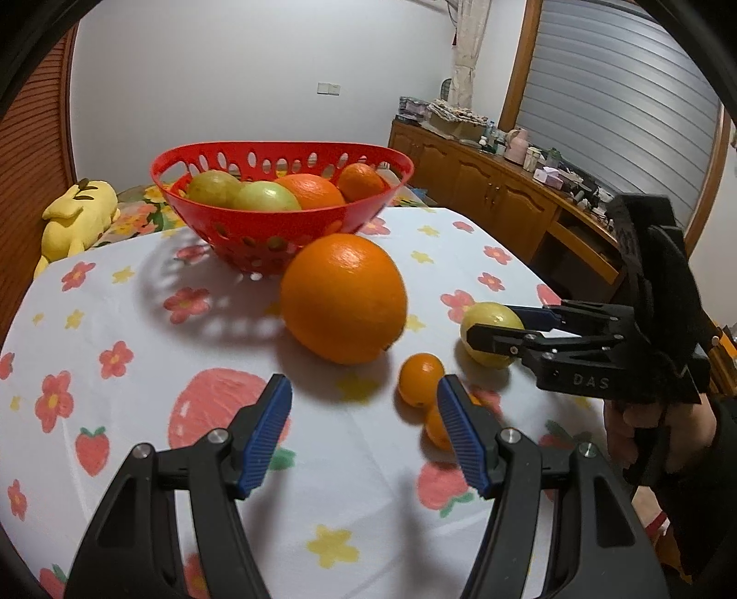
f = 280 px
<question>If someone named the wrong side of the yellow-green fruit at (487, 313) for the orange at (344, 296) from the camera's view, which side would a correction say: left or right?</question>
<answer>left</answer>
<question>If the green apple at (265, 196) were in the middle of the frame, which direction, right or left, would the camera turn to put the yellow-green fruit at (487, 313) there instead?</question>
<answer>right</answer>
